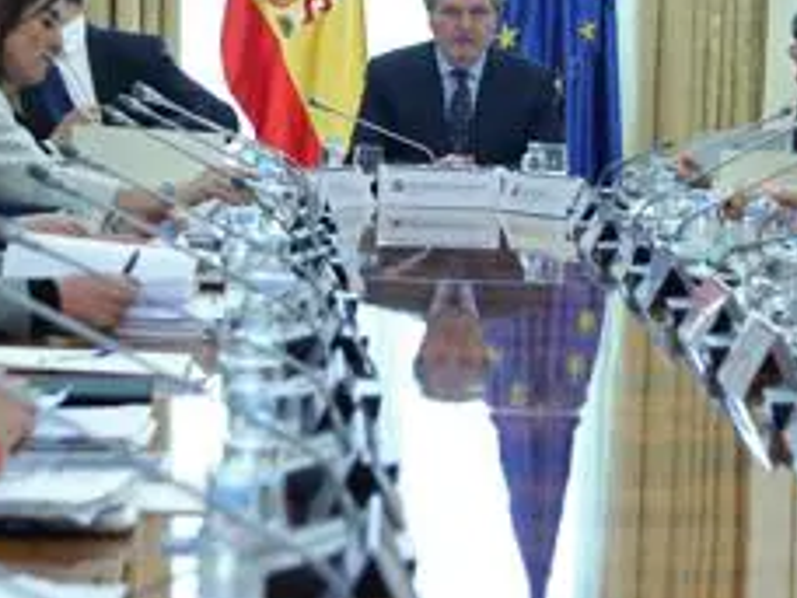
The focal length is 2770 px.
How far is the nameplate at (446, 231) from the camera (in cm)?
654.3
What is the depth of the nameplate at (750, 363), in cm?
393.9
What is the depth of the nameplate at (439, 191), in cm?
697.7
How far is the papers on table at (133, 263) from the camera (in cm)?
474.8
